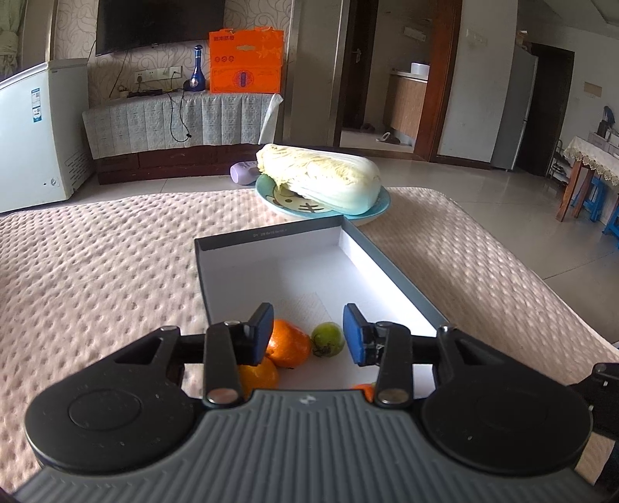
Could you work out the distance between the blue plate at (381, 207) and the cabbage at (321, 178)? (Unit: mm) A rough figure will do. 96 millimeters or so.
Could you work out the distance between the quilted bed at (97, 263) and the green fruit at (328, 339)? (Unit: mm) A rough figure will do. 288 millimeters or so.
Could you work out the distance between the spot at pixel (170, 219) and the spot at pixel (165, 96)? (Unit: mm) A rough figure will do. 1422 millimeters or so.
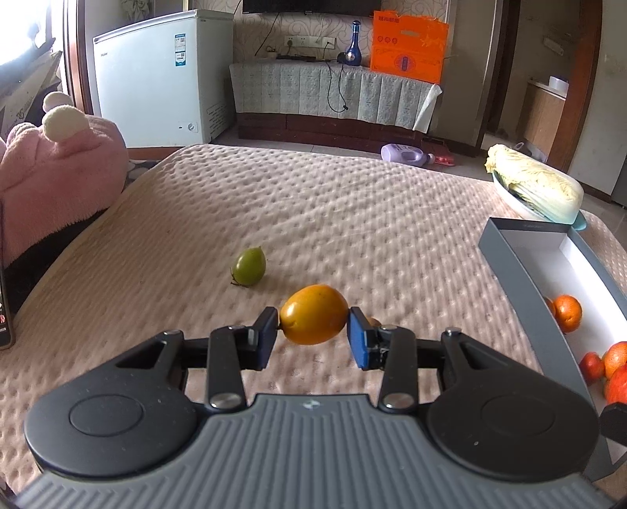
Could you work out the distance between the pink quilted cover at (353, 219) and the green fruit at (249, 267)? (Unit: mm) A rough figure will do. 148 millimeters or so.
Could you work out the distance between the white freezer at (157, 74) and the yellow-orange fruit at (314, 313)? (Unit: mm) A rough figure will do. 1792 millimeters or so.
Could you work out the distance between the spot at pixel (545, 340) and the spot at pixel (162, 309)? (Unit: mm) A rough figure will do. 335 millimeters or so.
